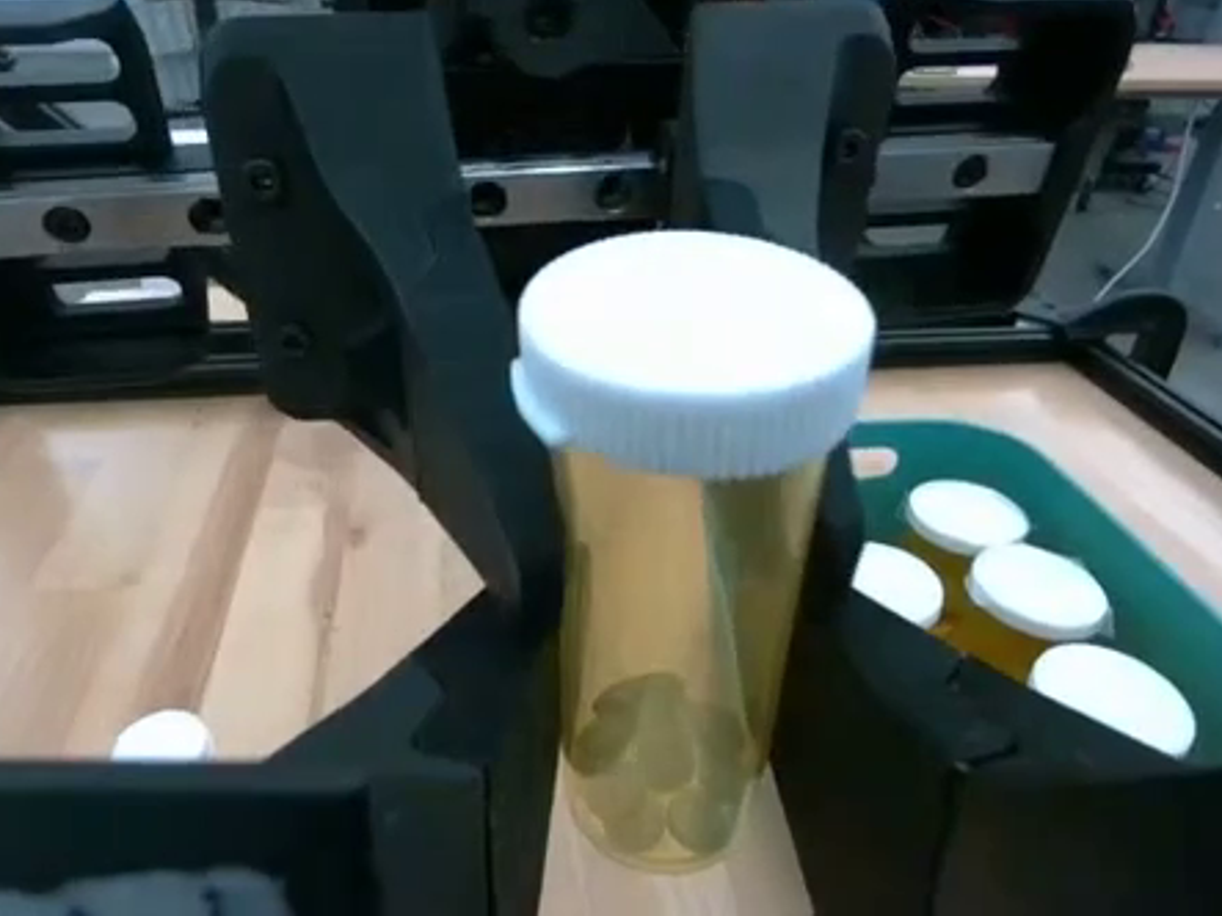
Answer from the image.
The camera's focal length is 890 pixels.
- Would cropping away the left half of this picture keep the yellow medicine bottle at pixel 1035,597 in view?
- Yes
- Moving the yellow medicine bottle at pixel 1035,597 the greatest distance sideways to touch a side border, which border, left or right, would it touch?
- Left
